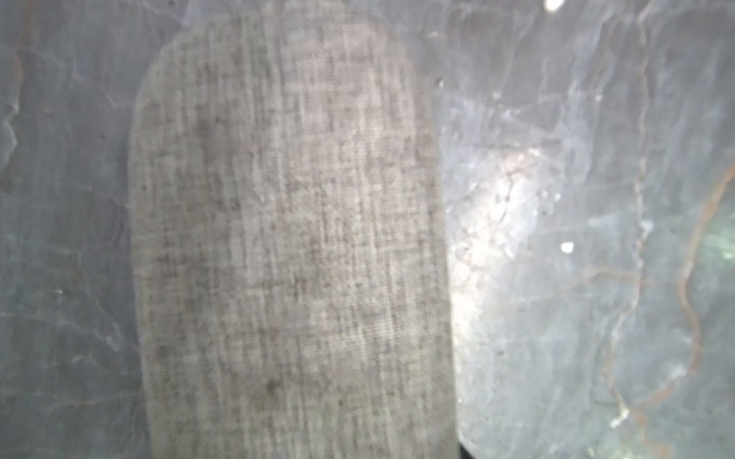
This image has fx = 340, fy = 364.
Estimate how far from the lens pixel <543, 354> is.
Depth: 0.102 m.

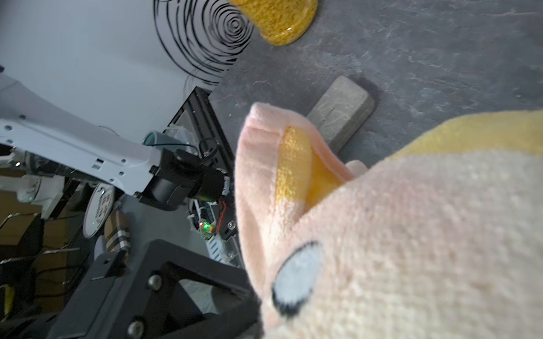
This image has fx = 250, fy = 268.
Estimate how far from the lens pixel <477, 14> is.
Depth: 0.297 m.

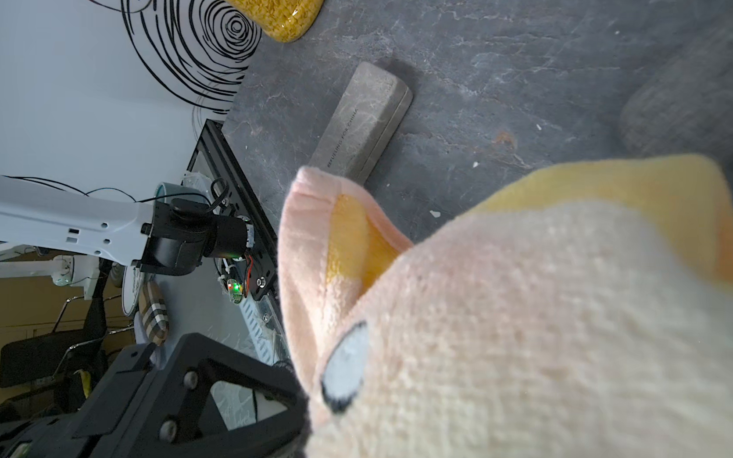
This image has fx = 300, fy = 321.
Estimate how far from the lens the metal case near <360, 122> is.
Depth: 0.315 m.

